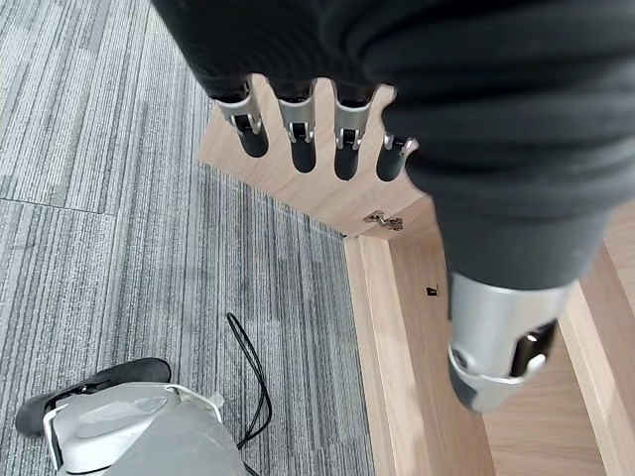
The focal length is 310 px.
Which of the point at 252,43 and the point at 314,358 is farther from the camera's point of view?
the point at 314,358

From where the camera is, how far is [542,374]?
2.347 ft

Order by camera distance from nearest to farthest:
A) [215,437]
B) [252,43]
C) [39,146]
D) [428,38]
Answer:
[428,38] < [252,43] < [215,437] < [39,146]

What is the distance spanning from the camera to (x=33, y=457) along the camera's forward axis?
0.406 m

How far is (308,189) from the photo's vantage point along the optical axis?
2.175ft

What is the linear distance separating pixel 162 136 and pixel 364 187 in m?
0.436

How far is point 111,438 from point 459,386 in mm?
252

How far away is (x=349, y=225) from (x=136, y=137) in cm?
48.3

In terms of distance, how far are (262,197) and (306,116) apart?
61.5 cm

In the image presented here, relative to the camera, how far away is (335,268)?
31.96 inches

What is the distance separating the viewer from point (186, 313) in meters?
0.571

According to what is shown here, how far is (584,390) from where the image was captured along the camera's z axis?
0.401 meters

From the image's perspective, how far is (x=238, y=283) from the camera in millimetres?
646

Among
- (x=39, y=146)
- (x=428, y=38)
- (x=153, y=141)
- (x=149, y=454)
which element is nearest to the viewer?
(x=428, y=38)

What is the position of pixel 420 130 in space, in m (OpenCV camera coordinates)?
(0.019, -0.024, 0.062)

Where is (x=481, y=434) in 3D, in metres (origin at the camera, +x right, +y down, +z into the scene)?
(0.402, 0.461, 0.800)

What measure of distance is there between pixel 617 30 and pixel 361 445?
78.6 centimetres

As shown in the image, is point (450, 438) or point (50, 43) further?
point (450, 438)

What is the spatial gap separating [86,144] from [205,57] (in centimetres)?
65.0

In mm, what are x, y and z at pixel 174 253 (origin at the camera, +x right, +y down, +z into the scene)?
(-284, -2, 593)

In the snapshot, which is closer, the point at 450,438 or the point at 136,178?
the point at 136,178

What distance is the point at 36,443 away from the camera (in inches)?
16.23

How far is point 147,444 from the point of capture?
196 mm
